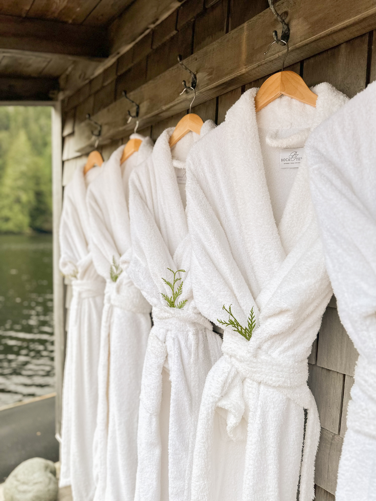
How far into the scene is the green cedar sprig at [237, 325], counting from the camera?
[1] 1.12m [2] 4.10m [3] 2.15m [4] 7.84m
3
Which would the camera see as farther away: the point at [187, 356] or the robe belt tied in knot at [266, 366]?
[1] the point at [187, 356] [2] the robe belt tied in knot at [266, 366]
1
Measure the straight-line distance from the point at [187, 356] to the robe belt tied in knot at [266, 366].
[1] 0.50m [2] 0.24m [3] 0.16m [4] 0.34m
1
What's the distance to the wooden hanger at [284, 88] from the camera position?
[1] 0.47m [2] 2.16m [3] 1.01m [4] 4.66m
2
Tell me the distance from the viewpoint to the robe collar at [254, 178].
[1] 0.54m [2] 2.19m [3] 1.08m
2
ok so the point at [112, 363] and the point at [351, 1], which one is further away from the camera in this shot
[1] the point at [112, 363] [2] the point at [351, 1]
1
